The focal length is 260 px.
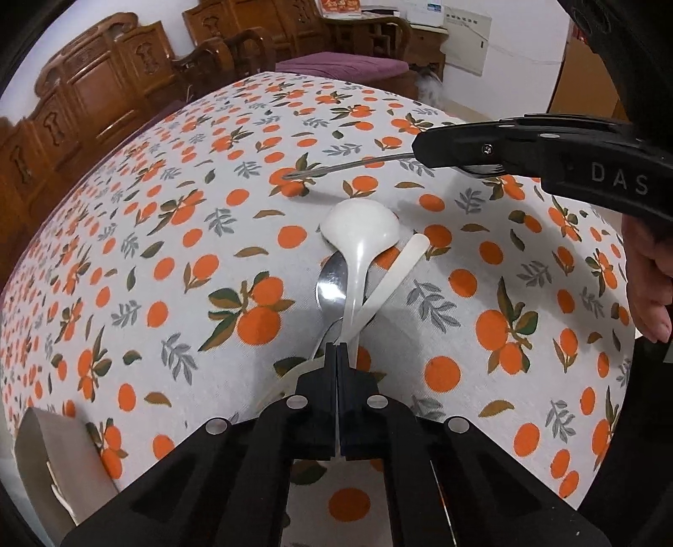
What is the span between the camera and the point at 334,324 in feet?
0.482

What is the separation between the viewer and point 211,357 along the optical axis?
140mm

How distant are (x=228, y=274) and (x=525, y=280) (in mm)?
213

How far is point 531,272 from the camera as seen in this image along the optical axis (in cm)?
15.6

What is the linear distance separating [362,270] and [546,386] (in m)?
0.146

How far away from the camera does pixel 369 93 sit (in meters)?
0.317

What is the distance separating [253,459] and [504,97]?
5.693ft

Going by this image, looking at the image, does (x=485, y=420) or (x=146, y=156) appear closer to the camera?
(x=485, y=420)

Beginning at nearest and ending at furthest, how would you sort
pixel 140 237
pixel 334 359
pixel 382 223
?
pixel 334 359 → pixel 382 223 → pixel 140 237

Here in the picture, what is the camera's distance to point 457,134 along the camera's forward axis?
0.088 m

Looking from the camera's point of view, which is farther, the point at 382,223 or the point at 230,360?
the point at 382,223

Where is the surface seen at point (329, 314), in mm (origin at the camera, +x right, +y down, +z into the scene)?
(-4, 16, 150)

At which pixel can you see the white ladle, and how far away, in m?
(358, 236), 0.162 m

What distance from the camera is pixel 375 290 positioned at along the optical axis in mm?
155

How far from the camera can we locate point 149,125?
64.9 cm

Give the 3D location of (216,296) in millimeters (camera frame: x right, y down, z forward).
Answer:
(-80, 6, 160)

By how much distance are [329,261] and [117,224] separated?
254mm

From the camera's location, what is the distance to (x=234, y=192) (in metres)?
0.210
